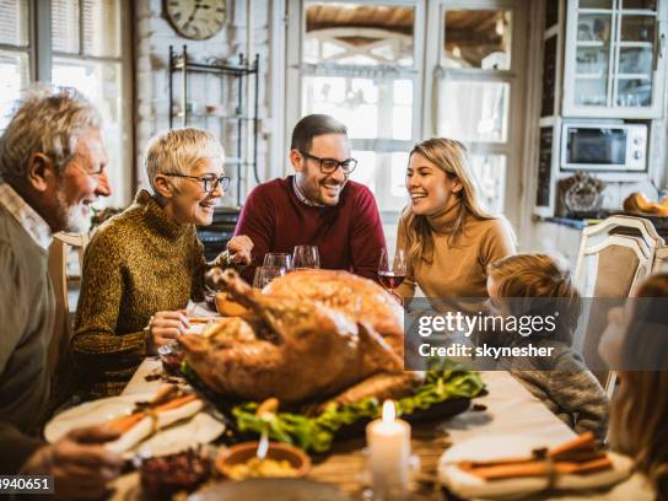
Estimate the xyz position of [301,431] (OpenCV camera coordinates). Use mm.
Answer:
(-52, 291, 1041)

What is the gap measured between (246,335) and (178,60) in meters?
3.71

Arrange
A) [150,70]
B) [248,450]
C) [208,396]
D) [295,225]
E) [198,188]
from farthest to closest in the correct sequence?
[150,70] → [295,225] → [198,188] → [208,396] → [248,450]

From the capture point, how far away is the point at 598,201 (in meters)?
4.75

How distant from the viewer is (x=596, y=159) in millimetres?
4715

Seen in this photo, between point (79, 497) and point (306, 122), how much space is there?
204 cm

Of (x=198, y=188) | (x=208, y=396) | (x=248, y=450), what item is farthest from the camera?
(x=198, y=188)

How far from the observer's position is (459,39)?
508 centimetres

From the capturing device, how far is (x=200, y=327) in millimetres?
1807

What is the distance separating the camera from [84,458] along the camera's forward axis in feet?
2.95

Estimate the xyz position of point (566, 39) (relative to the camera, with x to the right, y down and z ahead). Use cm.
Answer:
(163, -147, 453)

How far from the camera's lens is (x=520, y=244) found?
16.7 feet

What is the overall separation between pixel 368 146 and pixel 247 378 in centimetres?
405

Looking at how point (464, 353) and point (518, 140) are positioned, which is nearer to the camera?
point (464, 353)

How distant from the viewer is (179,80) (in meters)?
4.56

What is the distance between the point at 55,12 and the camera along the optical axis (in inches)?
166

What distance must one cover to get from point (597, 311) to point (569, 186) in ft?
8.56

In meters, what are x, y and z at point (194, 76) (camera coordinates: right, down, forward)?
(-0.99, -1.23, 4.59)

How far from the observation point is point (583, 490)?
37.0 inches

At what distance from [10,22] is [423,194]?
2.97 meters

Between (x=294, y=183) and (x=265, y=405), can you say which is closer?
(x=265, y=405)

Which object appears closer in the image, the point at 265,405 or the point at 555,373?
the point at 265,405

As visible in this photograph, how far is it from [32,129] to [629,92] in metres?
4.45
